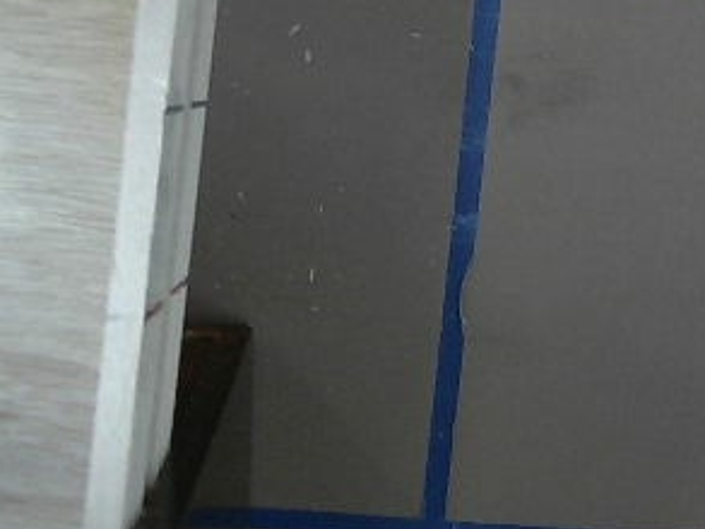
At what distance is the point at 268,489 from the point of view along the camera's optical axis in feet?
1.56

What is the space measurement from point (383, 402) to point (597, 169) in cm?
12.9

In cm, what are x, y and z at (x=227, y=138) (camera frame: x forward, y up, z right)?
(43.6, 4.9, -4.9)

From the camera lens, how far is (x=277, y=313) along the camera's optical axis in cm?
45.5

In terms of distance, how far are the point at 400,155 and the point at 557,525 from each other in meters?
0.17

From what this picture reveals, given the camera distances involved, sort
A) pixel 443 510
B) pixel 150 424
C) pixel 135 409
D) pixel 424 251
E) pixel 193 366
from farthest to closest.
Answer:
pixel 443 510
pixel 424 251
pixel 193 366
pixel 150 424
pixel 135 409

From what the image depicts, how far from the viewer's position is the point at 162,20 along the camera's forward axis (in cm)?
26.7

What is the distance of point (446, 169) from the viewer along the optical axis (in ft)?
1.43

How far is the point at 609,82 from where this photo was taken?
424 millimetres

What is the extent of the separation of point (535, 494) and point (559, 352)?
0.207ft

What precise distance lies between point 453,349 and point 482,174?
7.3 centimetres

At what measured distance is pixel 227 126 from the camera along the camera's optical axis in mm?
434

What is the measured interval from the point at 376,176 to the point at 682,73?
12.5 centimetres

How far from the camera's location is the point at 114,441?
281 millimetres

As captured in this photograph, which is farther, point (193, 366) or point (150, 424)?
point (193, 366)

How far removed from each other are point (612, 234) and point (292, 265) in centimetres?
12.8

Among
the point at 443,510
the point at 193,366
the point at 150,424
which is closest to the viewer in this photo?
the point at 150,424

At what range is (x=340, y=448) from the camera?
470mm

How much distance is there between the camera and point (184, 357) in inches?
16.40

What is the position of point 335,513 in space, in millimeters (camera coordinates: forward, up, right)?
(478, -104, -7)

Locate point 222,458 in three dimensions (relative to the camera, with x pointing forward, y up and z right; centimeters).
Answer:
(47.2, -7.9, -5.3)

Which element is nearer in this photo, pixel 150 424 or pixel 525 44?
pixel 150 424

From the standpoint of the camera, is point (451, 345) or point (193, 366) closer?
point (193, 366)
